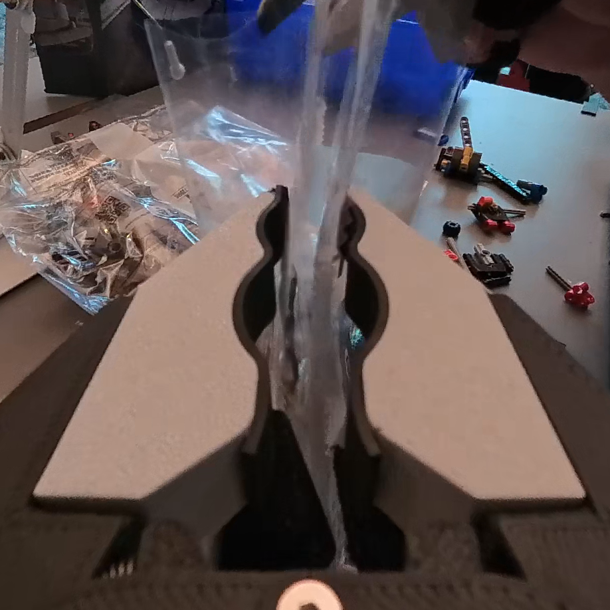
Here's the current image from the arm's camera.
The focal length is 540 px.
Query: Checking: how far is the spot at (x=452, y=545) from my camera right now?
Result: 6 centimeters
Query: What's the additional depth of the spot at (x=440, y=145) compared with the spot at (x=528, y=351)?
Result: 46 centimeters
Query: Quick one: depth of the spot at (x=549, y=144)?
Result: 57 centimeters
